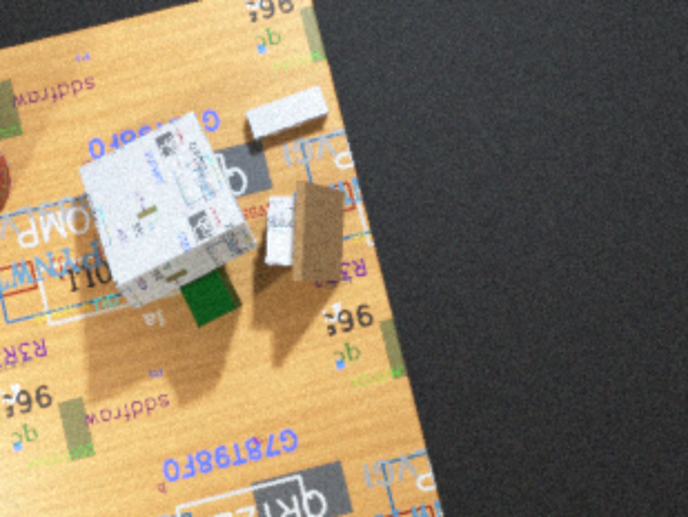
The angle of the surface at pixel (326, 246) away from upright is 24 deg.
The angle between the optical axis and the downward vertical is 3 deg.
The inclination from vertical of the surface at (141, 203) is 54 deg.
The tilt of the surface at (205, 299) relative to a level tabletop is 0 deg.
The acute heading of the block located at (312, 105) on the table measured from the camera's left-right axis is 20 deg.
